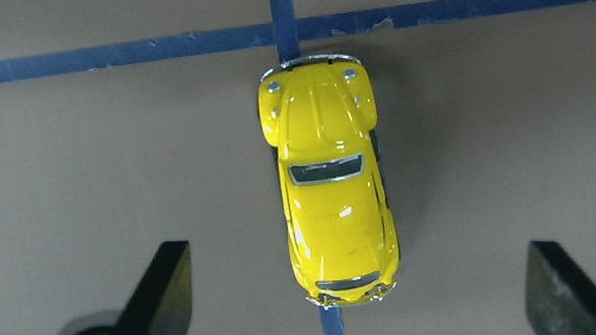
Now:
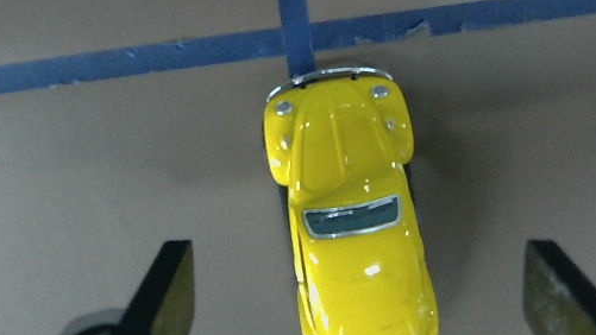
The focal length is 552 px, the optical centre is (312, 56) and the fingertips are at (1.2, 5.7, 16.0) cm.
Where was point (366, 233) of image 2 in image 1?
[337, 181]
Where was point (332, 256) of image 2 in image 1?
[311, 198]
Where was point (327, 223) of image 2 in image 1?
[307, 174]
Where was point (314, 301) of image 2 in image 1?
[298, 235]
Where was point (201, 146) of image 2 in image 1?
[209, 116]
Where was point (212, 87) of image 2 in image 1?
[217, 70]
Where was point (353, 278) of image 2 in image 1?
[327, 214]
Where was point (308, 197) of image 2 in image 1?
[293, 155]
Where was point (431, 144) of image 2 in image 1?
[393, 112]
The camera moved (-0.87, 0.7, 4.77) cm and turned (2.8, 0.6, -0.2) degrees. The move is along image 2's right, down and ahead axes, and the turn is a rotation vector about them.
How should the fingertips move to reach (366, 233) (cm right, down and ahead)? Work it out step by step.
Same point in image 1: (337, 181)
Lens distortion: small
With the camera's turn undone = (337, 181) rotated by (-2.8, -0.6, 0.2) degrees = (331, 210)
Shift in x = 331 - 366 = -35 px
Pixels from centre = 331 - 312 = 19 px
Depth = (focal length * move right - pixels from centre * move ahead) / shift = (552 * (-0.87) - 19 * 4.77) / (-35) = (-480.24 - 90.63) / (-35) = -570.87 / (-35) = 16.3 cm
Right of the camera = (x - centre x) * depth / focal length = (366 - 312) * 16.3 / 552 = 1.6 cm
Down from the camera = (y - centre y) * depth / focal length = (233 - 56) * 16.3 / 552 = 5.2 cm
From the fingertips = (right, down, depth) - fingertips = (1.6, 5.2, 16.3) - (1.2, 5.7, 16.0) = (0.4, -0.5, 0.3) cm
If I closed now, would that point be between the fingertips? yes
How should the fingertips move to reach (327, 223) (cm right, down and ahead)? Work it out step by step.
Same point in image 1: (307, 174)
Lens distortion: small
With the camera's turn undone = (307, 174) rotated by (-2.8, -0.6, 0.2) degrees = (301, 203)
Shift in x = 301 - 327 = -26 px
Pixels from centre = 301 - 312 = -11 px
Depth = (focal length * move right - pixels from centre * move ahead) / shift = (552 * (-0.87) - (-11) * 4.77) / (-26) = (-480.24 - (-52.47)) / (-26) = -427.77 / (-26) = 16.5 cm
Right of the camera = (x - centre x) * depth / focal length = (327 - 312) * 16.5 / 552 = 0.4 cm
Down from the camera = (y - centre y) * depth / focal length = (223 - 56) * 16.5 / 552 = 5.0 cm
From the fingertips = (right, down, depth) - fingertips = (0.4, 5.0, 16.5) - (1.2, 5.7, 16.0) = (-0.8, -0.7, 0.5) cm
If I closed now, would that point be between the fingertips? maybe
